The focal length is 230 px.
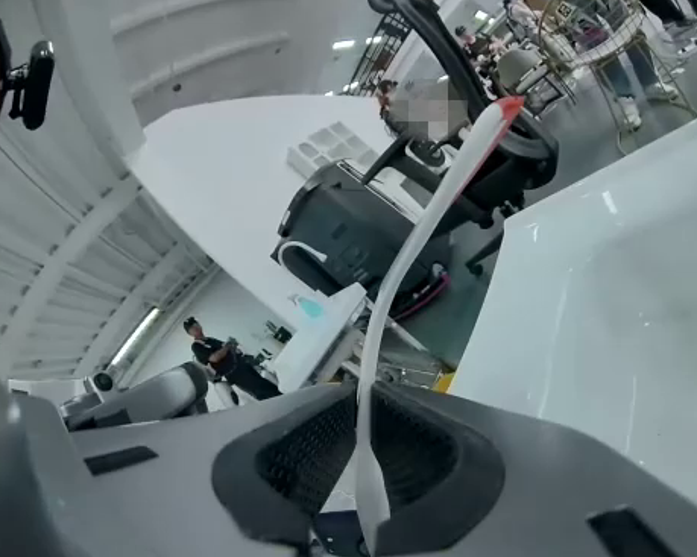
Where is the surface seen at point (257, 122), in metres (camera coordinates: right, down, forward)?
(-1.247, -2.072, 2.632)

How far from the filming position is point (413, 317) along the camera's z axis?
140.4 cm

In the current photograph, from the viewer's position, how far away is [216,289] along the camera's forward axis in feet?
12.088

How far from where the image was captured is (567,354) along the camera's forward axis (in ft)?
0.401

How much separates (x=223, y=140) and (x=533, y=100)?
3777mm

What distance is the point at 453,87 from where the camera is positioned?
48.3cm

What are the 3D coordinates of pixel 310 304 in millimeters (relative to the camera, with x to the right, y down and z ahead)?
(-215, 146, 1292)

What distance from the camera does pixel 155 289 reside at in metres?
3.053

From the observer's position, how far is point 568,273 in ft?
0.531

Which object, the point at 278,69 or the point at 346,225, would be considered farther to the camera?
the point at 278,69

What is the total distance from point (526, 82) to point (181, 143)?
3723 mm

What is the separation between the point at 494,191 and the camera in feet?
1.963

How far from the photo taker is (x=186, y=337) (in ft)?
11.466

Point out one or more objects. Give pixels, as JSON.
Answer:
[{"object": "white sink counter", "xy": [640, 343]}]

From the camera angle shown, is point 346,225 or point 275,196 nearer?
point 346,225

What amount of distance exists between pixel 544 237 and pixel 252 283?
4.919ft

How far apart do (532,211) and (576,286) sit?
0.170m

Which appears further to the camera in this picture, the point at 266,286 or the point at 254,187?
the point at 254,187
